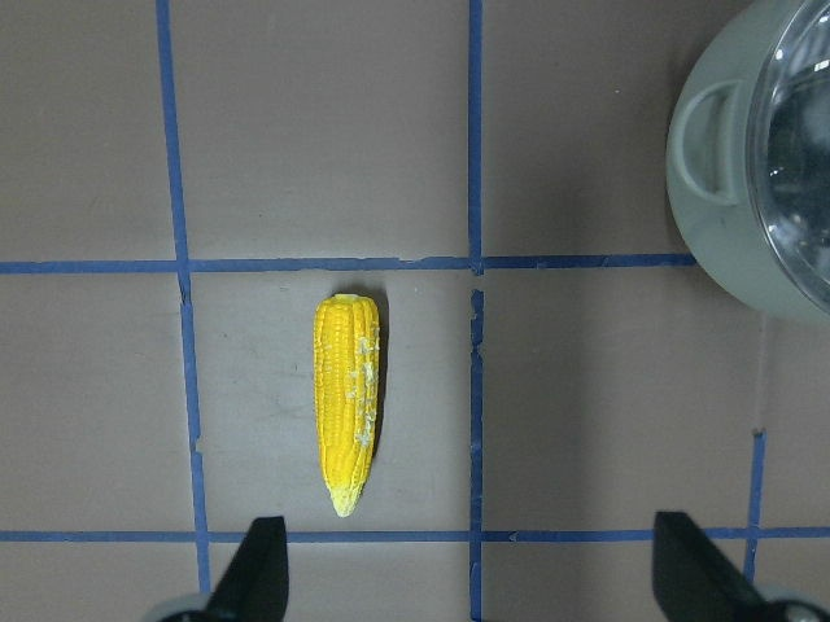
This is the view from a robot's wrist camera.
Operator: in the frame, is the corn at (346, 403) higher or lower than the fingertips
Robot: Higher.
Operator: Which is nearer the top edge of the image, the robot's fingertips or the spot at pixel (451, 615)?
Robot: The robot's fingertips.
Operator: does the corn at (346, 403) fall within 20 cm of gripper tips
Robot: No.
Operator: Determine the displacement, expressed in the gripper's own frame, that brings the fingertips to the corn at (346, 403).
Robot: 6.7 cm to the left, 4.3 cm down, 29.6 cm forward.
